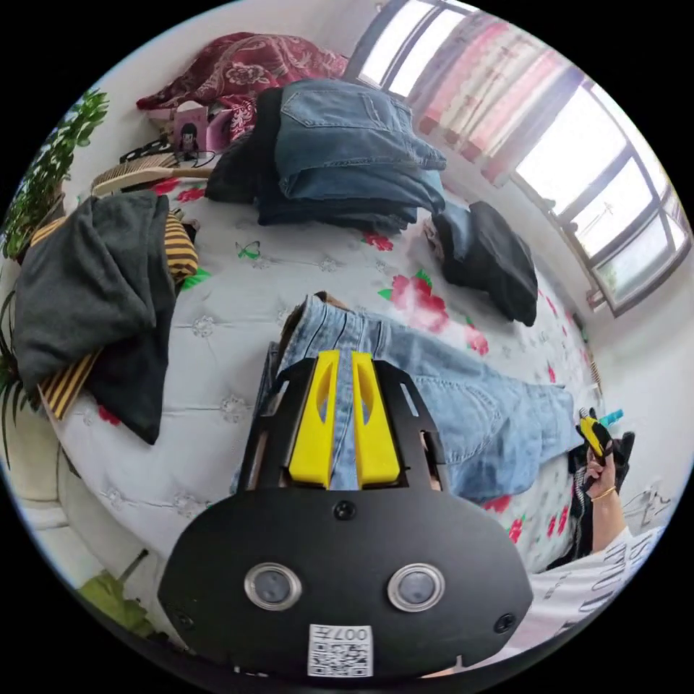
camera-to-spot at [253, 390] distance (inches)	9.8
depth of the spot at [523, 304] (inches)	18.2
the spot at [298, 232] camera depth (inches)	15.2
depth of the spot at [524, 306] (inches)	18.3
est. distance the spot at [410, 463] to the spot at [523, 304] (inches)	25.8
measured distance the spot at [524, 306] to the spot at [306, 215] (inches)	25.1
